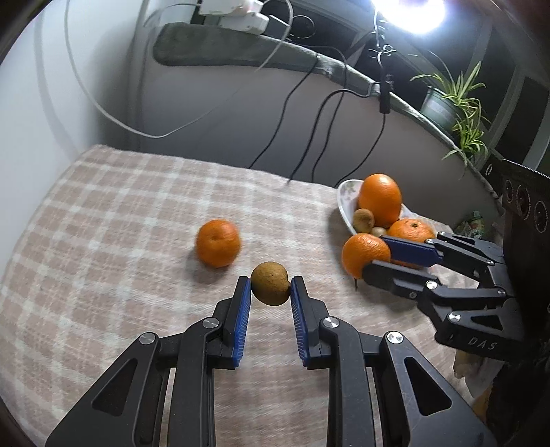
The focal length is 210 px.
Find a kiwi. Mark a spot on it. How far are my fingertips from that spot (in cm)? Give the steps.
Where the fingertips would meet: pixel (270, 284), depth ≈ 13.1 cm
Kiwi: pixel (270, 288), depth ≈ 11.5 cm
Ahead = object depth - fingertip depth = 11.5 - 13.1 = -1.6 cm
Right of the fingertips ≈ 0.0 cm
Down from the fingertips ≈ -0.2 cm
Distance = √(ahead² + right² + down²) = √((-1.6)² + 0.0² + (-0.2)²) = 1.6 cm
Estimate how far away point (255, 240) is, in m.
0.207
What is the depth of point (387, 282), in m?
0.118
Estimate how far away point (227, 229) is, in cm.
16.7
